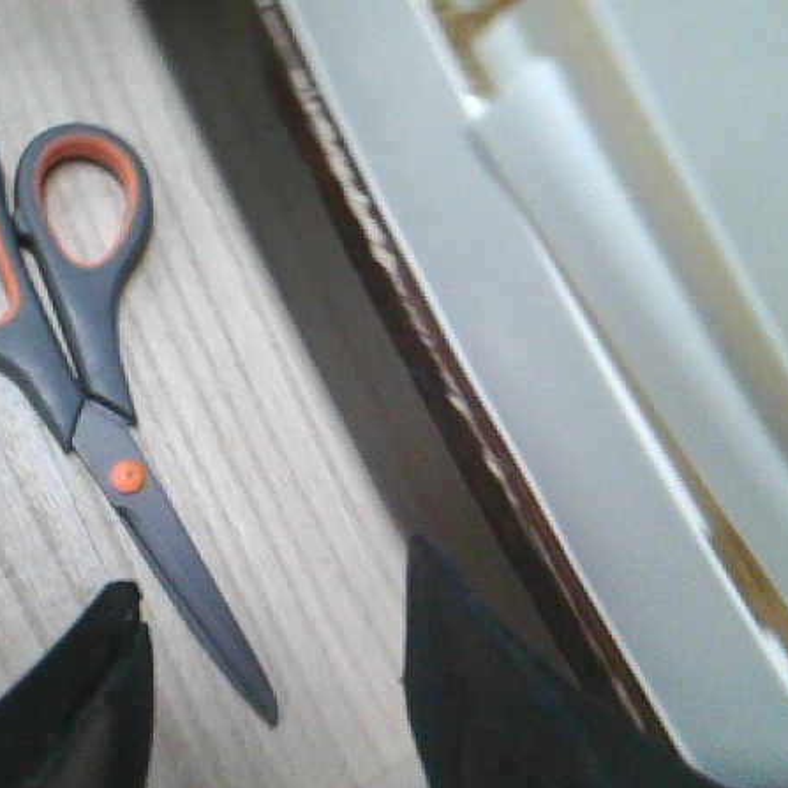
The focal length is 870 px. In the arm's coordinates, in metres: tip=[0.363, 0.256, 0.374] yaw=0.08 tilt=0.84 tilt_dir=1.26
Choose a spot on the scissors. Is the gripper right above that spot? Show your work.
Scissors: at (87, 413)
Spot straight below the gripper: (96, 709)
Gap right in the picture ≈ -0.010 m
Gap up in the picture ≈ 0.079 m
Picture right, in the arm's axes = (cos(yaw), sin(yaw)) = (cos(0.08), sin(0.08)) = (0.997, 0.080)
Picture up, in the arm's axes = (-sin(yaw), cos(yaw)) = (-0.080, 0.997)
Move = gap right × picture right + gap up × picture up = -0.010 × (0.997, 0.080) + 0.079 × (-0.080, 0.997) = (-0.016, 0.078) m
Goal = tip + move = (0.363, 0.256) + (-0.016, 0.078) = (0.347, 0.334) m
Length of the move = √((-0.016)² + 0.078²) = 0.080 m
Lined up (within 0.02 m)? 0.080 ≥ 0.02, so no
